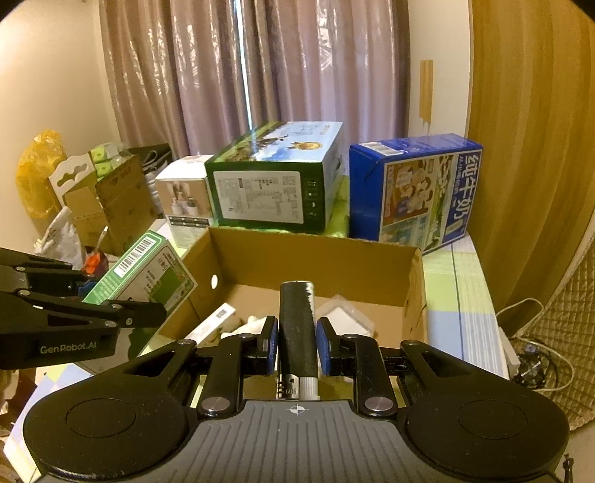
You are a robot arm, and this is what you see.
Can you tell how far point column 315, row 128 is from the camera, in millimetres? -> About 539 mm from the camera.
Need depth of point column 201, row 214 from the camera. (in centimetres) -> Approximately 54.1 cm.
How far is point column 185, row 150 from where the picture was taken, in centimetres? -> About 150.4 cm.
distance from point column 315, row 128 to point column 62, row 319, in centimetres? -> 55.5 cm or so.
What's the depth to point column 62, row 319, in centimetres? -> Roughly 10.0 cm.
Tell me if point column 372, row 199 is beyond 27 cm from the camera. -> Yes
